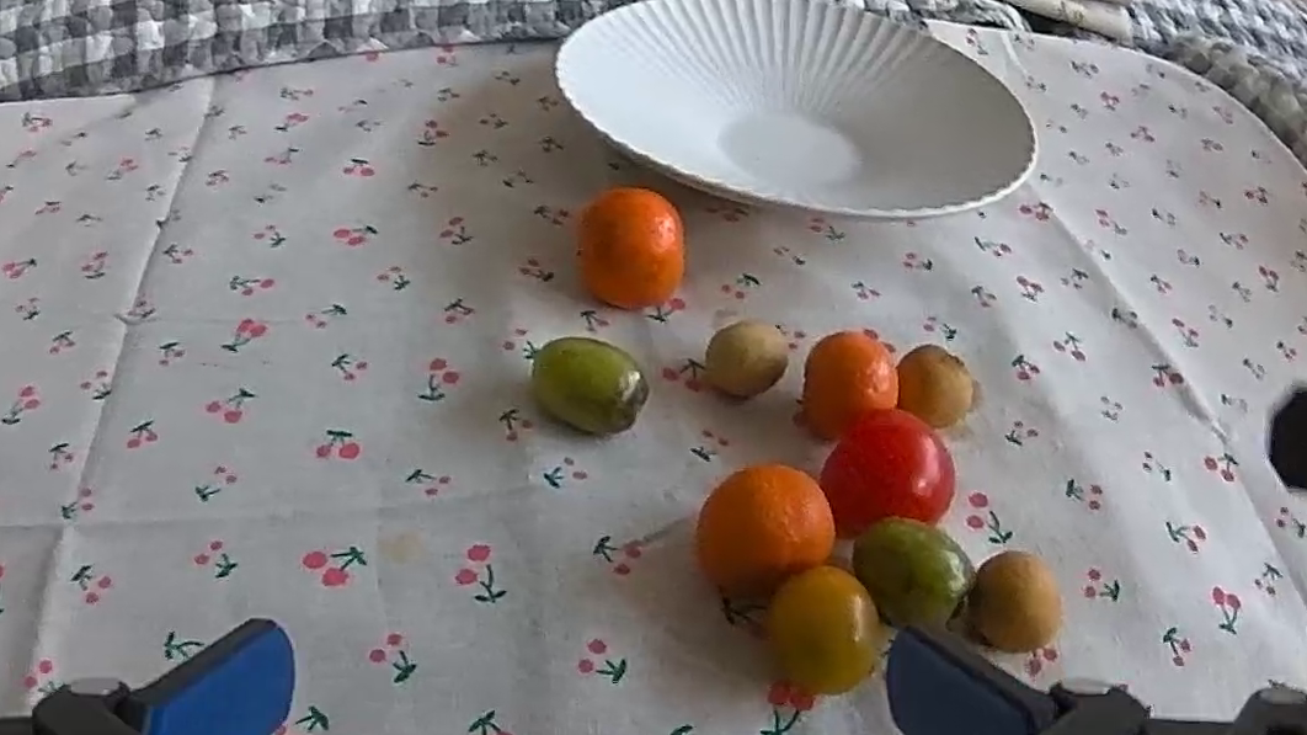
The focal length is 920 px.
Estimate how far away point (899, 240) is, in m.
0.365
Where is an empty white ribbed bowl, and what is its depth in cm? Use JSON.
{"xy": [795, 105], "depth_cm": 42.9}
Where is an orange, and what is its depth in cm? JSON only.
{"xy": [631, 246], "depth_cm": 30.6}
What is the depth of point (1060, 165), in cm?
42.1
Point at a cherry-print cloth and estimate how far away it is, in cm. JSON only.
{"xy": [112, 351], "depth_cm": 30.5}
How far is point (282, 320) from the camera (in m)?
0.320
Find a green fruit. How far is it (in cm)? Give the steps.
Position in the image: (588, 384)
Edges: (531, 361), (641, 408)
Size in the image = sqrt((641 - 531)**2 + (408 - 361)**2) = 120 px
Actual size ~ 3.6 cm
Distance from the camera = focal length * actual size / size in the image = 920 * 3.6 / 120 = 27.6 cm
